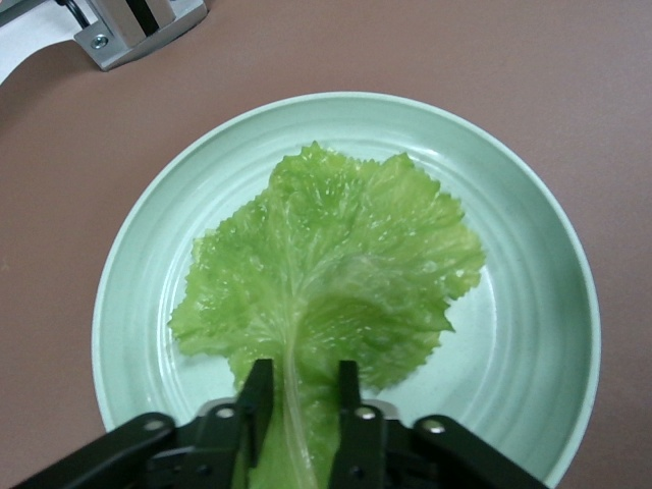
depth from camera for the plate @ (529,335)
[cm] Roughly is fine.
16 cm from the camera.
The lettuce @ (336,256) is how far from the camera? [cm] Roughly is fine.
16 cm, roughly.
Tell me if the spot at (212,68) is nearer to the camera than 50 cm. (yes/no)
Yes.
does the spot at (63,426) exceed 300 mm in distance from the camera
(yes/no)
No.
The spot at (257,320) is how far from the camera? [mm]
It's about 159 mm away.
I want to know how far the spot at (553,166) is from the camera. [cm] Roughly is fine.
That's 20 cm.
